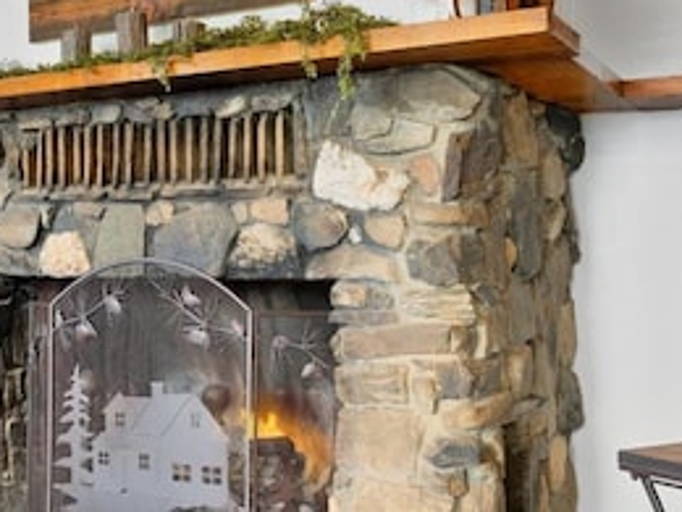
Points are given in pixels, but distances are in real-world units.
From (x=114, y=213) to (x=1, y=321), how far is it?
0.56 metres

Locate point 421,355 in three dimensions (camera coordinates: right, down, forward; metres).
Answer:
(0.17, 0.23, 2.33)

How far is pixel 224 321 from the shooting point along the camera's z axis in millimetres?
2576

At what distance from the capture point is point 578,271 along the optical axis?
3160mm

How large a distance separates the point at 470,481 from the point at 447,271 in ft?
1.55

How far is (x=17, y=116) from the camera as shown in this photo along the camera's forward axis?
9.22ft

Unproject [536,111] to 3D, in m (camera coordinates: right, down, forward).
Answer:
(0.50, -0.38, 2.80)

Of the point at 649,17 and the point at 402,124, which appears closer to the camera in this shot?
the point at 402,124

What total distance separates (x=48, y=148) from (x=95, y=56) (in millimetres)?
397

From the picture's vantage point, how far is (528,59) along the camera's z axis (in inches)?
90.2

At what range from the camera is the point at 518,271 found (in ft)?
8.72

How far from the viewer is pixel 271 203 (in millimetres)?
2472

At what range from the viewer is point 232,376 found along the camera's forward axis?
2575 mm

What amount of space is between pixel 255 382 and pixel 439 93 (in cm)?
84

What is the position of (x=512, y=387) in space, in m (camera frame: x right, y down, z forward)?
(0.40, 0.32, 2.55)

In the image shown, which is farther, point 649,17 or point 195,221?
point 649,17

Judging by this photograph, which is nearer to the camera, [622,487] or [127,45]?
[127,45]

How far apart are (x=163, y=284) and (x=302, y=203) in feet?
1.56

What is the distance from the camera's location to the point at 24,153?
2800 millimetres

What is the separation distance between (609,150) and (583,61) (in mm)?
754

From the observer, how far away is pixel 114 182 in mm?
2658
